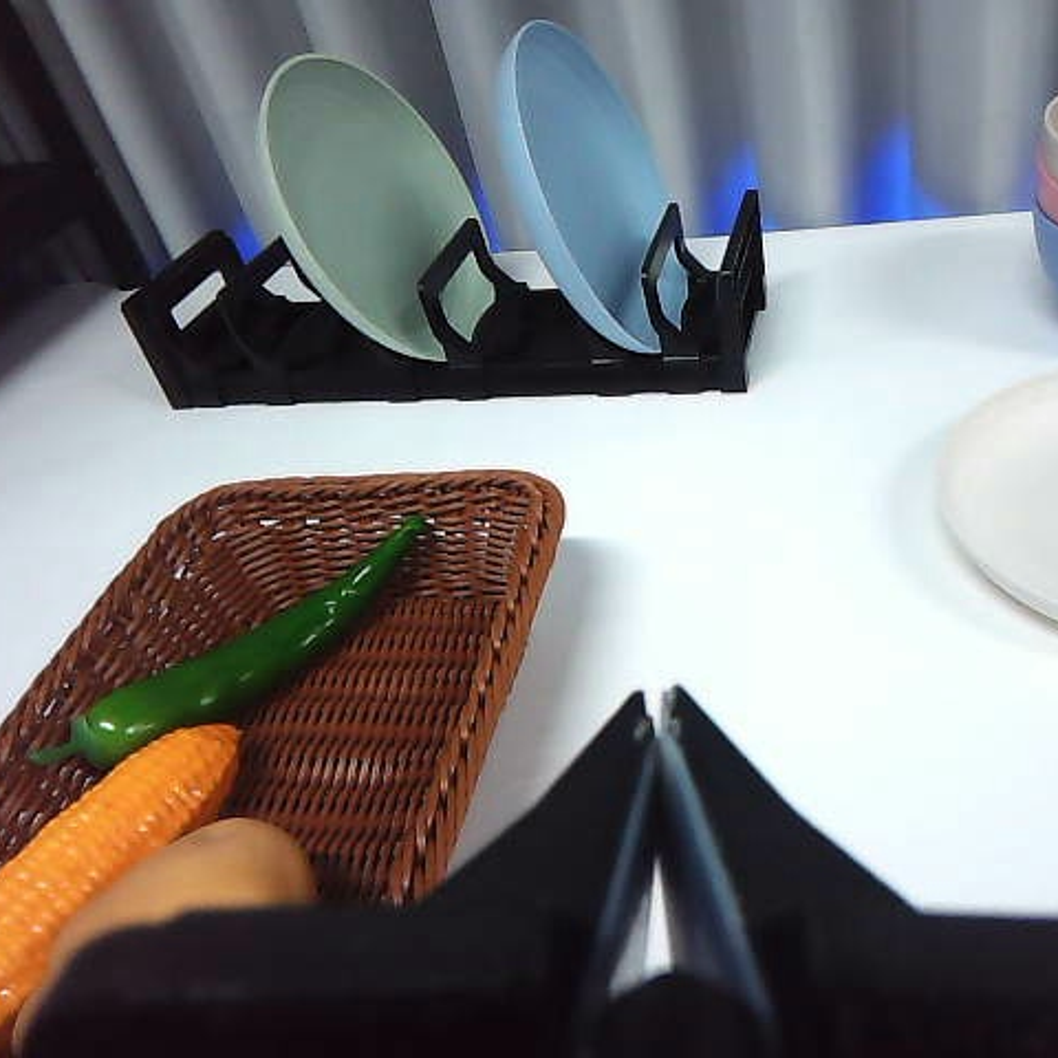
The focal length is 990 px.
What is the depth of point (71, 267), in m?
0.92
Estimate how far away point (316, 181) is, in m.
0.60
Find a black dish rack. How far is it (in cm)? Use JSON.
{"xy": [466, 380], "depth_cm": 64.6}
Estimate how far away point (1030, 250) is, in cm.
69.5
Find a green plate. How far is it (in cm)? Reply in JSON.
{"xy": [355, 199], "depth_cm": 63.8}
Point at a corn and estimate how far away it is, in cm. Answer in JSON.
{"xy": [80, 858], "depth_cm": 33.0}
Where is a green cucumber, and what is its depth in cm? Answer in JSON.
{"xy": [245, 657], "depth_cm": 42.0}
